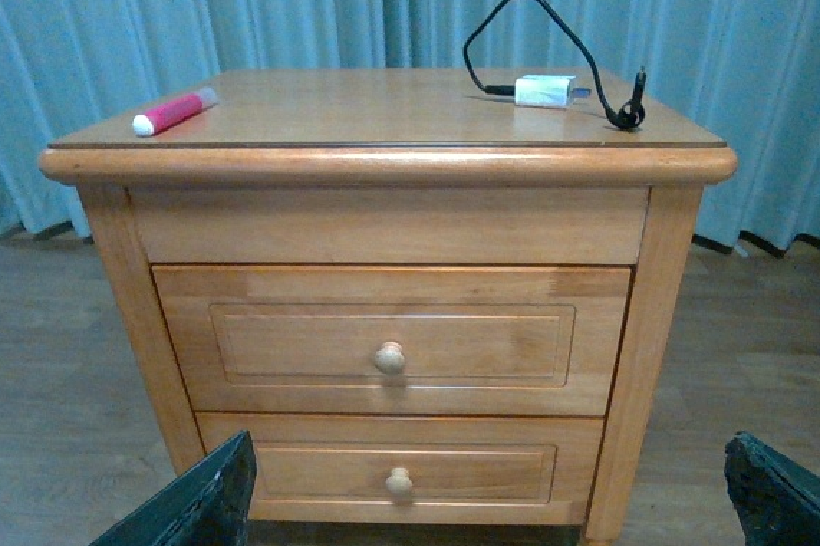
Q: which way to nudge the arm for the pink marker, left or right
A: Left, that's it.
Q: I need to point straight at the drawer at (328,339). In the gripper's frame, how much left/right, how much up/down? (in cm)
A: Move the gripper 9.5 centimetres left and 18.2 centimetres down.
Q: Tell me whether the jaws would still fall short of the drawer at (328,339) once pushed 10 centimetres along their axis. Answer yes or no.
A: Yes.
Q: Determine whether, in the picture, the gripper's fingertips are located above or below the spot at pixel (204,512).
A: The gripper's fingertips appear above the spot at pixel (204,512) in the picture.
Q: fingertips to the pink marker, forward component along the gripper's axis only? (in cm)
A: 38.6 centimetres.
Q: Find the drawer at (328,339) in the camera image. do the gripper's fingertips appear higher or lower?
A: In the camera image, the gripper's fingertips appear lower than the drawer at (328,339).
